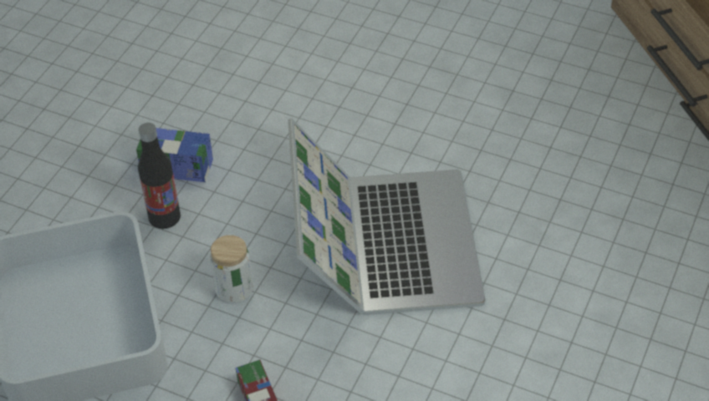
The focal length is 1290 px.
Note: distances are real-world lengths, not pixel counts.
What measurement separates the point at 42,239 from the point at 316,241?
49.7 cm

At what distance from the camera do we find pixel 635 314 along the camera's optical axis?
7.272 ft

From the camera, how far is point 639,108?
254.9 centimetres

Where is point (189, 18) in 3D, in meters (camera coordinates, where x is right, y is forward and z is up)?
(-0.352, 2.755, 0.388)

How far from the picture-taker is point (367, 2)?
2778 millimetres

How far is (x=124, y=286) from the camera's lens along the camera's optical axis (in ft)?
7.462

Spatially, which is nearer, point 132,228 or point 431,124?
point 132,228

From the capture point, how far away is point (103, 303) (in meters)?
2.251

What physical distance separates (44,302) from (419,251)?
2.177ft

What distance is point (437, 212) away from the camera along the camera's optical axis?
236.3cm

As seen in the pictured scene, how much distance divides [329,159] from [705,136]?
70.6 cm

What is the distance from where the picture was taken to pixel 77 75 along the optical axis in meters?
2.644

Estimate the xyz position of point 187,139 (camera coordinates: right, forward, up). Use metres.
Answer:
(-0.312, 2.415, 0.113)

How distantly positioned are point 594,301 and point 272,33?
92.2 centimetres

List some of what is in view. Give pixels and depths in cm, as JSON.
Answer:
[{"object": "laptop", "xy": [384, 233], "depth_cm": 233.1}, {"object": "jar", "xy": [231, 268], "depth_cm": 217.6}]

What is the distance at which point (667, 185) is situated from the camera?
7.916 ft

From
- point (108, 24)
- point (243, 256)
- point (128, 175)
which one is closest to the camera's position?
point (243, 256)
